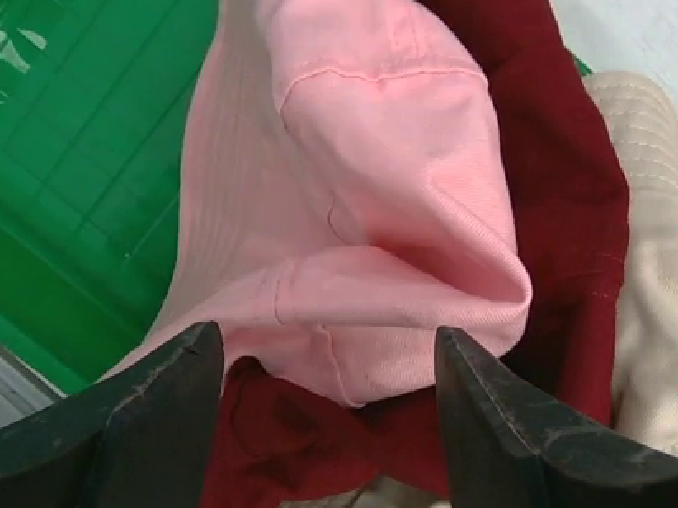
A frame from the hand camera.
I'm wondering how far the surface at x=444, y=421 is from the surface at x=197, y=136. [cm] It comes to 21.5cm.
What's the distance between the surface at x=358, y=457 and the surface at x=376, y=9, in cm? About 13.7cm, straight-line.
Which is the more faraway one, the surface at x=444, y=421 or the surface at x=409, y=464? The surface at x=409, y=464, I'd say.
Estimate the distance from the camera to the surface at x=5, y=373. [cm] Roughly 35.9cm.
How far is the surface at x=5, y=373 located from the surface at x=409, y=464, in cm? Approximately 28.0cm.
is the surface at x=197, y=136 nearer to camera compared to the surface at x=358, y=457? No
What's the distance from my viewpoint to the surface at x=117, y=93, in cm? The depth is 32.2cm.
